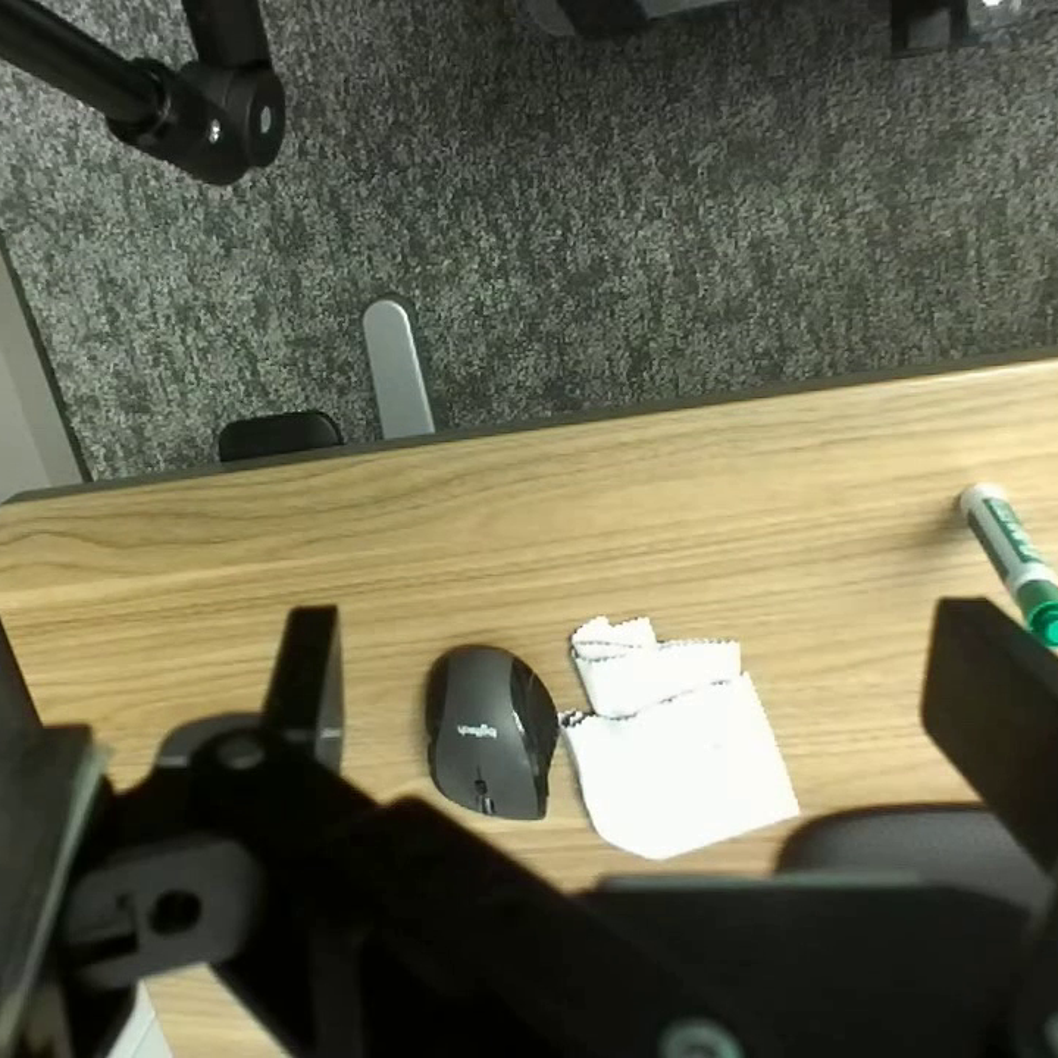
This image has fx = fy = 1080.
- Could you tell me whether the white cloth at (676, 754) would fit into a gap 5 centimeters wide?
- no
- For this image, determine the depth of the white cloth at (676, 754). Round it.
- 56 centimeters
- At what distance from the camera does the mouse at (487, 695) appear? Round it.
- 56 centimeters
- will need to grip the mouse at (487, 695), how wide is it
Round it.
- 7 centimeters
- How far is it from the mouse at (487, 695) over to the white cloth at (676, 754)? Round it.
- 10 centimeters
